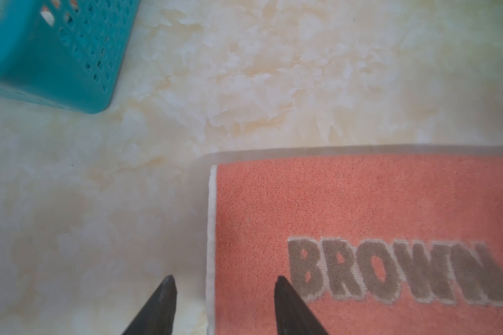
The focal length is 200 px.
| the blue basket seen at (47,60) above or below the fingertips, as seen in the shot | above |
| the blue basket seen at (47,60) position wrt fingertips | 98 millimeters to the left, 92 millimeters up, 67 millimeters forward |
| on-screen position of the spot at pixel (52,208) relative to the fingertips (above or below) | above |
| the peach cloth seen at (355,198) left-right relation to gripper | right |
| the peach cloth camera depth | 147 millimeters |
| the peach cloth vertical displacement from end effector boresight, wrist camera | 7 millimeters up |
